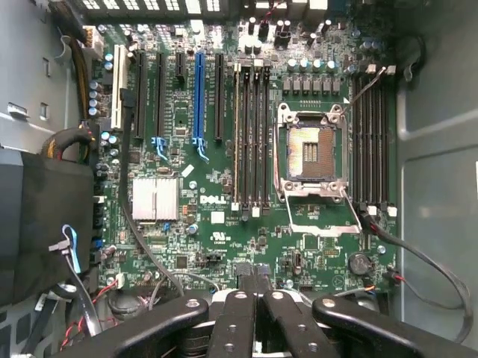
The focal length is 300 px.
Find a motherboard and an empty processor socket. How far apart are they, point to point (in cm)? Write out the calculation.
Motherboard: pixel (224, 224), depth ≈ 30.2 cm
Empty processor socket: pixel (311, 154), depth ≈ 30.4 cm
Gap across the image ≈ 11.5 cm
Depth gap = 30.4 − 30.2 = 0.2 cm
Total distance = √(gap across the image² + depth gap²) = √(11.5² + 0.2²) = 11.5 cm
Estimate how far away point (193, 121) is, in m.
0.307
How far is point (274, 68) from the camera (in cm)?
31.0
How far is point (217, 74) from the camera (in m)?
0.301
